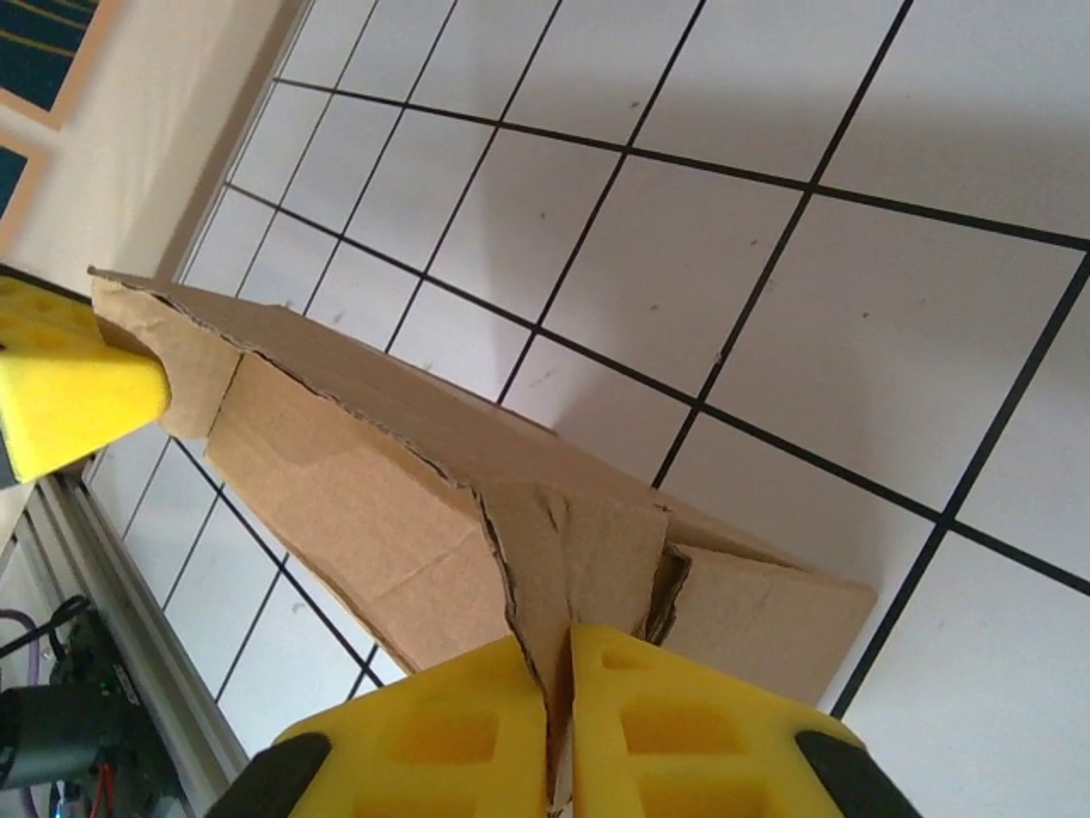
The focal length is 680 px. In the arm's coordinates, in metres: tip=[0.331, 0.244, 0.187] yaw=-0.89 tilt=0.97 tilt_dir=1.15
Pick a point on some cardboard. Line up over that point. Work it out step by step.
Cardboard: pixel (293, 421)
Spot straight below the gripper: (829, 662)
Error right in the image ≈ -0.092 m
Error up in the image ≈ 0.061 m
Image right, in the arm's axes = (cos(yaw), sin(yaw)) = (cos(-0.89), sin(-0.89)) = (0.629, -0.777)
Image up, in the arm's axes = (-sin(yaw), cos(yaw)) = (0.777, 0.629)
Move = error right * image right + error up * image up = -0.092 * (0.629, -0.777) + 0.061 * (0.777, 0.629) = (-0.010, 0.110) m
Target = tip + move = (0.331, 0.244) + (-0.010, 0.110) = (0.321, 0.354) m
Distance to move = sqrt((-0.010)^2 + 0.110^2) = 0.110 m
Lined up to begin with (within 0.02 m)? 0.110 >= 0.02, so no
